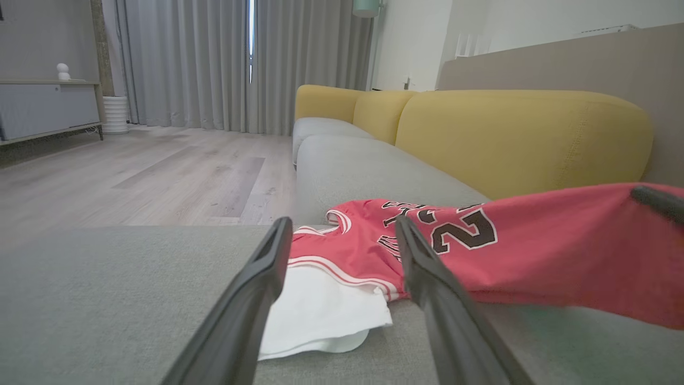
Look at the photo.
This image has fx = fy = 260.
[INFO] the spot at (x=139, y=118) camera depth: 123 in.
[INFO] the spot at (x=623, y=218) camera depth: 8 in.
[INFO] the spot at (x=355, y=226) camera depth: 16 in.
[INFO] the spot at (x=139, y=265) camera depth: 11 in.
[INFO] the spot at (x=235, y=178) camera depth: 67 in.
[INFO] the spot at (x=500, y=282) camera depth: 10 in.
